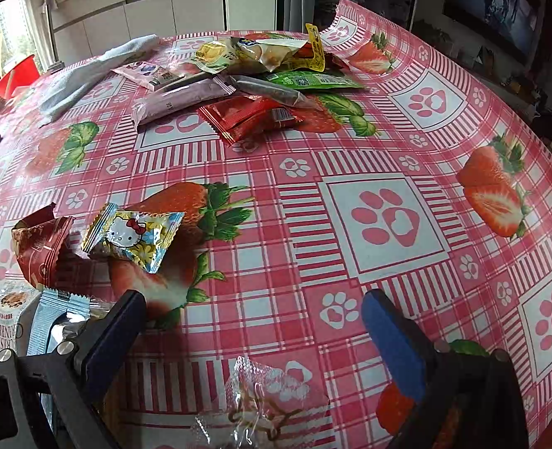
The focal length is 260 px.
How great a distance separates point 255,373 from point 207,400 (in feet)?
0.087

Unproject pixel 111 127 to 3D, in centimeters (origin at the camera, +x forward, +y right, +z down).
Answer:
(20.8, -16.5, -10.0)

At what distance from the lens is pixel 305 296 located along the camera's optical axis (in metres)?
0.128

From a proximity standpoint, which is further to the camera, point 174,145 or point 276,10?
point 276,10

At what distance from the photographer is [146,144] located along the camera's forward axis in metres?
0.191

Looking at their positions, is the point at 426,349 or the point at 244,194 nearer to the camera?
the point at 426,349

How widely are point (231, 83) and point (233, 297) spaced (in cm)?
21.2

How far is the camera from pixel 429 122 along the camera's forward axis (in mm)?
228

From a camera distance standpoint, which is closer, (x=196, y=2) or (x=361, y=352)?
(x=361, y=352)

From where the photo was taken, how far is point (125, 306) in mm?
90

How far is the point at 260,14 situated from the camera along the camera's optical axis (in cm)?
111.7

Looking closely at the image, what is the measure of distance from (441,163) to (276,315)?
202 millimetres

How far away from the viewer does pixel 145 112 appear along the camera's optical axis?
0.201 meters

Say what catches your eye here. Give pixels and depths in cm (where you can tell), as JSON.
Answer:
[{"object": "Hello Kitty candy", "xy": [134, 233], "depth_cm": 12.7}, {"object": "red bucket", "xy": [16, 75]}, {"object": "cranberry crisp packet", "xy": [12, 318]}, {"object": "white cloth", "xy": [92, 73], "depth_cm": 26.5}, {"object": "dark red packet", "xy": [38, 246], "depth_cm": 9.7}, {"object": "dark snack", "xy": [259, 406], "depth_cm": 9.5}]

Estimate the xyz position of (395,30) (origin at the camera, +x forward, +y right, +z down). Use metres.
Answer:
(0.255, 0.178, -0.270)

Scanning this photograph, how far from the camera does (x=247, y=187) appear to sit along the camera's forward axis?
16.6cm

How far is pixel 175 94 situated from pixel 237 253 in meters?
0.179

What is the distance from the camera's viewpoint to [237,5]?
105.5cm
